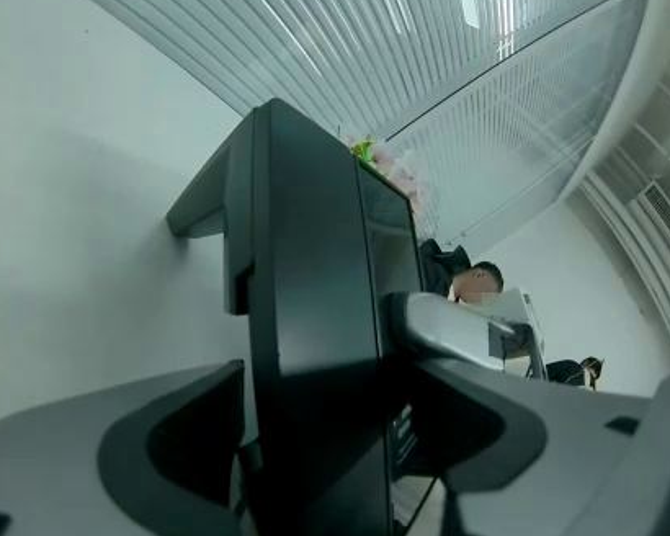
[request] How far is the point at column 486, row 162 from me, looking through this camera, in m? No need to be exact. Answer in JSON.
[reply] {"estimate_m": 0.81}
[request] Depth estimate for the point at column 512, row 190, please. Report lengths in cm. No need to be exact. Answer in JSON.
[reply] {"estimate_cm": 117}
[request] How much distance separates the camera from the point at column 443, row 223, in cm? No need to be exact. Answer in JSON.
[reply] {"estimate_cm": 115}
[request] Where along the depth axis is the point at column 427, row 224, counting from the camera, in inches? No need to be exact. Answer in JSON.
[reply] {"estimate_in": 43}
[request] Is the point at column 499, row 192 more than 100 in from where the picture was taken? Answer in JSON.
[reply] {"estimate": false}
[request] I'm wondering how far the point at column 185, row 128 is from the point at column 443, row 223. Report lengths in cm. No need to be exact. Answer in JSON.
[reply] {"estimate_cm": 117}
